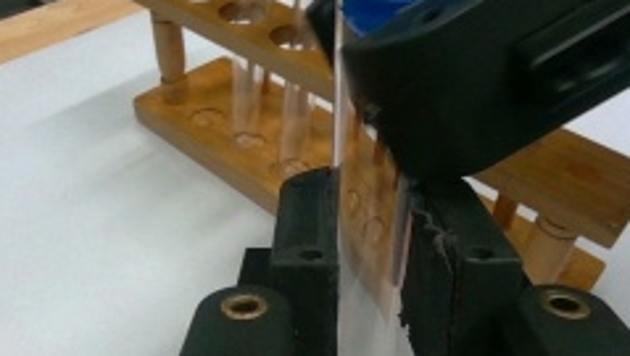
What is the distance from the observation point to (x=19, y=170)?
0.290 metres

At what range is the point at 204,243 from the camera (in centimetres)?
25.8

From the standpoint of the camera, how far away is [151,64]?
1.215ft

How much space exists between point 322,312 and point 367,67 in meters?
0.034

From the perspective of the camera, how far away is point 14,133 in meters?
0.313

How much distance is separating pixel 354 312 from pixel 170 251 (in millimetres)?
179

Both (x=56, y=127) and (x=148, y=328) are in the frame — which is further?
(x=56, y=127)

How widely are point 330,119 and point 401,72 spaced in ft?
0.783

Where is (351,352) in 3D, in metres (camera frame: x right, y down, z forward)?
(0.006, 0.029, 0.094)

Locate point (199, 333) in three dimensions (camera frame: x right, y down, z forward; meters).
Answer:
(-0.014, 0.018, 0.066)

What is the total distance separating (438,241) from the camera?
79 millimetres

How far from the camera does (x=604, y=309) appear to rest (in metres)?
0.070

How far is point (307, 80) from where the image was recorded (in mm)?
212

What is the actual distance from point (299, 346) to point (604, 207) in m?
0.119

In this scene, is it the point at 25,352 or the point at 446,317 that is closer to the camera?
the point at 446,317

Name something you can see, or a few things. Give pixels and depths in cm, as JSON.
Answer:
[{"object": "test tube", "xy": [365, 278], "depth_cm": 8.7}, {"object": "wooden rack", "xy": [233, 133], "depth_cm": 29.6}]

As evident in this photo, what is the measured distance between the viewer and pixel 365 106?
0.073m

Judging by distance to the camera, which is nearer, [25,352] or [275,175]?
[25,352]
